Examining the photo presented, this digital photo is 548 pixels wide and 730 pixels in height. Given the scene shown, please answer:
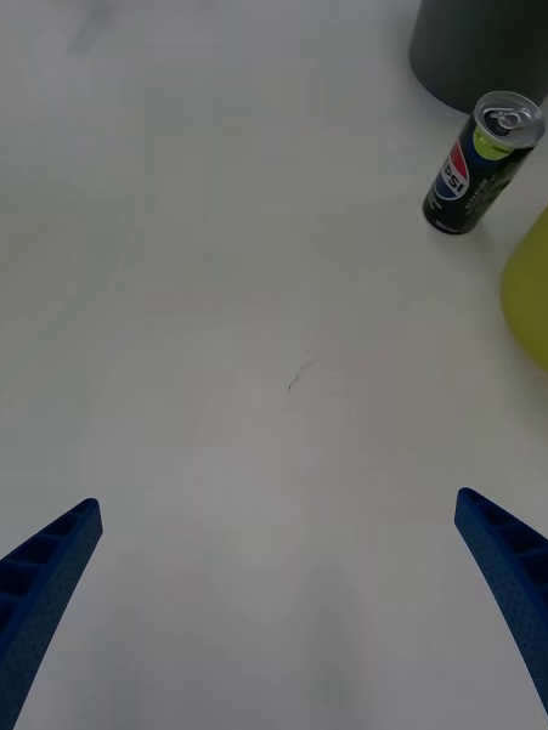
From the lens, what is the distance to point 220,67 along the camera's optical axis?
45.9 centimetres

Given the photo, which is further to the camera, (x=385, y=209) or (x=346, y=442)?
(x=385, y=209)

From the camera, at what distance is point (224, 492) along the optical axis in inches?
12.31

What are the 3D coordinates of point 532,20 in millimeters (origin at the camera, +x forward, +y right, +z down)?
(391, 212, -283)

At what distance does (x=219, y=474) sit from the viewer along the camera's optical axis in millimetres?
317

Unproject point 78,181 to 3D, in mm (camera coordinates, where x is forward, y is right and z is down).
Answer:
(386, -158, -148)

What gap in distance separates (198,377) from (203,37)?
357 millimetres

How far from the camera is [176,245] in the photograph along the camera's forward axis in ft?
1.236

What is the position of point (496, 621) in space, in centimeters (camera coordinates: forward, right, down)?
(30.8, 14.7, 16.9)

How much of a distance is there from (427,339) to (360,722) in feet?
0.866

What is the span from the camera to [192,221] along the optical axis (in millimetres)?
387

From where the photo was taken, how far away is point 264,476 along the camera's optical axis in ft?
1.052

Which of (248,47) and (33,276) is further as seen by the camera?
(248,47)

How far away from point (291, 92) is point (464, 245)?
0.223 metres

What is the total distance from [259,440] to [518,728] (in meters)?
0.240

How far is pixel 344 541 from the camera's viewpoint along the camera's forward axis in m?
0.314

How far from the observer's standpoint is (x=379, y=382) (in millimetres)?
360

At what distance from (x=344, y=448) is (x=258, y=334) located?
105 millimetres

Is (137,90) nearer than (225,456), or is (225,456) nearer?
(225,456)

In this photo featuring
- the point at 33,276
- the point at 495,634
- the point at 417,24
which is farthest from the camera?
the point at 417,24

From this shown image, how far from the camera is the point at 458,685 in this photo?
292mm

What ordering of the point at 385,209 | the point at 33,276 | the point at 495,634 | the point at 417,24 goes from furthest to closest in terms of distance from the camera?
the point at 417,24 → the point at 385,209 → the point at 33,276 → the point at 495,634

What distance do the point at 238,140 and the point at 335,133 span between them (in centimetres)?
9.4
